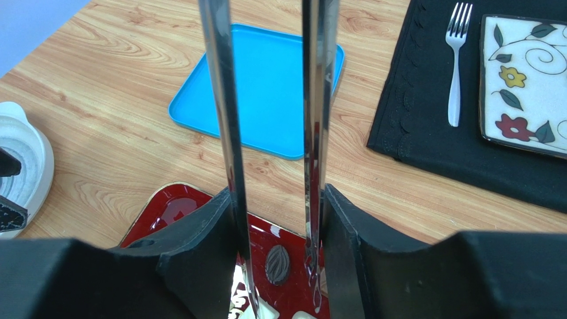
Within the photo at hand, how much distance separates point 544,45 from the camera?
14.36 inches

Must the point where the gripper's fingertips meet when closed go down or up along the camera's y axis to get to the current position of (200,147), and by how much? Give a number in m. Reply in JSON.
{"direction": "up", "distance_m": 0.030}

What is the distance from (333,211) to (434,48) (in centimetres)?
37.7

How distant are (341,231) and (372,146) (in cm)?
24.5

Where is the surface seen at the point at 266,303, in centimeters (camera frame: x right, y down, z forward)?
(-1.2, 13.0, 25.4)

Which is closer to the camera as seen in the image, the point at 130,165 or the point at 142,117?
the point at 130,165

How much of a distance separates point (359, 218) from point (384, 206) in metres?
0.221

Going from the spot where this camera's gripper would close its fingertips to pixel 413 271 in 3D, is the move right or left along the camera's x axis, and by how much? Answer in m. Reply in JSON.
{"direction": "right", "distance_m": 0.022}

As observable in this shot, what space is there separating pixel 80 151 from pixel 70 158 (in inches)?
0.53

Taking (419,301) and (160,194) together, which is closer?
(419,301)

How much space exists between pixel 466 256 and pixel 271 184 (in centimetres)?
28.2

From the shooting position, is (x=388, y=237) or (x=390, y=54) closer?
(x=388, y=237)

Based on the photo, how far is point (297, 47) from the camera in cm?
40.2

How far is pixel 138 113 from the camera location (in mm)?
368

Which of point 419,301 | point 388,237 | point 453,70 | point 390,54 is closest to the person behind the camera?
point 419,301

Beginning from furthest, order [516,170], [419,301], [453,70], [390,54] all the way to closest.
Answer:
[390,54], [453,70], [516,170], [419,301]

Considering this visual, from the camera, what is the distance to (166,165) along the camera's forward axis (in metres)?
0.331

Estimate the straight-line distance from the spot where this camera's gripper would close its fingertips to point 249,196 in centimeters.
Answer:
16.5

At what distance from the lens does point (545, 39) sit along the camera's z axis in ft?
1.209

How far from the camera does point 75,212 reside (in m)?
0.310

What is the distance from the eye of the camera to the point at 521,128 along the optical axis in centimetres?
31.3

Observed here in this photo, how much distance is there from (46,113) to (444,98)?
51.3 cm

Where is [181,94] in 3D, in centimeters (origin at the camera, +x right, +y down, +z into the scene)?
(-12.8, -8.3, 37.2)

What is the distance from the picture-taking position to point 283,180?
1.036ft

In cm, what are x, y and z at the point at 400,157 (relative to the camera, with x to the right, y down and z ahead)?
(12.9, -0.1, 30.5)

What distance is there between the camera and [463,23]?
1.293 feet

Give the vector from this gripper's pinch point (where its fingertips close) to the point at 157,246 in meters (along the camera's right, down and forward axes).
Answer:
(-0.029, 0.004, -0.080)
